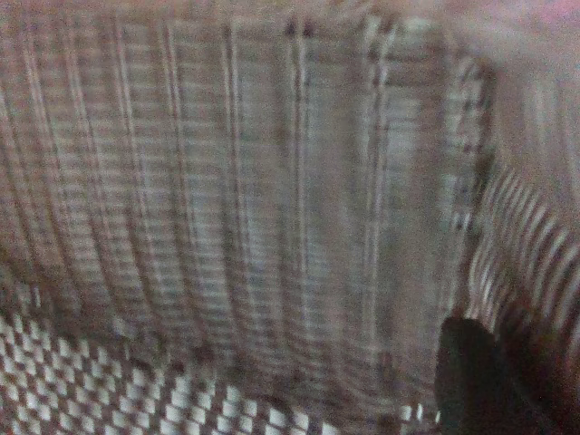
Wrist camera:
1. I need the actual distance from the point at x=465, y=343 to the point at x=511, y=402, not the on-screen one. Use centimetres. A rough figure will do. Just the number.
2
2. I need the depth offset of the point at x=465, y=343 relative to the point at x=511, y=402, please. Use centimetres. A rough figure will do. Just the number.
2
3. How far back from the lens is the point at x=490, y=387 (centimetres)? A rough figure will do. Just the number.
9
